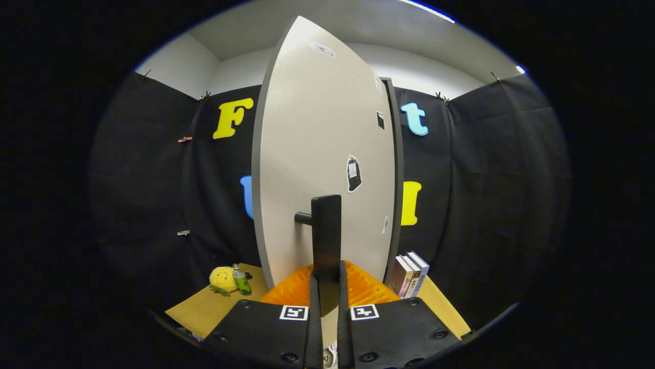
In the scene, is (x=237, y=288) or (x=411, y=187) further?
(x=411, y=187)

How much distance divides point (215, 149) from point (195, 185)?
309 millimetres

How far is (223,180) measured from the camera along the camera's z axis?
882mm

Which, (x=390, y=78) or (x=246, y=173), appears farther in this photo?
(x=246, y=173)

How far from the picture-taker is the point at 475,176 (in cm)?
75.9

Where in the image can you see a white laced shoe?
(330, 356)

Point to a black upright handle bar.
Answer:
(326, 225)

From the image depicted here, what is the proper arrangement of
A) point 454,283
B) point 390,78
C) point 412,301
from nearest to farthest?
point 412,301, point 390,78, point 454,283

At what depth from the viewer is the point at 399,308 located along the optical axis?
0.060m

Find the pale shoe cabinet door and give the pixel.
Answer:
(317, 132)

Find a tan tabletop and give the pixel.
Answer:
[202,310]

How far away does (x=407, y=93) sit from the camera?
3.032 ft

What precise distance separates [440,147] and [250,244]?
4.694 feet

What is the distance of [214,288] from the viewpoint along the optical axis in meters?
0.518

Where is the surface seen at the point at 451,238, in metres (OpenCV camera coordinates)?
(0.823, 0.369, 0.899)

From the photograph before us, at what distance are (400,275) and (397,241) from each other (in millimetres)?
280

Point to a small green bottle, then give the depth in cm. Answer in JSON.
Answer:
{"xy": [241, 280], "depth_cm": 54.5}

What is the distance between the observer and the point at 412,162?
939 millimetres

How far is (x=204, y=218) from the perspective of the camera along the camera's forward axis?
867 mm

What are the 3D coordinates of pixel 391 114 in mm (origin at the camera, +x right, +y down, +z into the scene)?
(158, -233, 380)

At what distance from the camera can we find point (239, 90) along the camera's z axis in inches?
33.94

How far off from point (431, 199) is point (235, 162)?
1258mm
